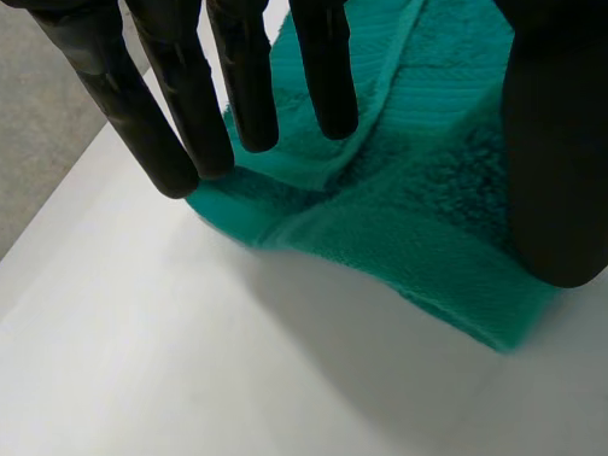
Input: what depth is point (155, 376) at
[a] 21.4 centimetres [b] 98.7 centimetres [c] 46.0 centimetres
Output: a
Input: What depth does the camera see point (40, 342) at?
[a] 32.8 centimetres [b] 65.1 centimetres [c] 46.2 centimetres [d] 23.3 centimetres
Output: a
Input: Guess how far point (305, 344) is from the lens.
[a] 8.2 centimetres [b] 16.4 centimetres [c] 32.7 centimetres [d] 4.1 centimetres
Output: b
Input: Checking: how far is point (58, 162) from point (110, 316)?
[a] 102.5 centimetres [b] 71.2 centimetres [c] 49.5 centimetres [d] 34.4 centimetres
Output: d
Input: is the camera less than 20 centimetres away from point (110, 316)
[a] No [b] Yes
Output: a
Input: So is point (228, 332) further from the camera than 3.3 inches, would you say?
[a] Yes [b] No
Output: a
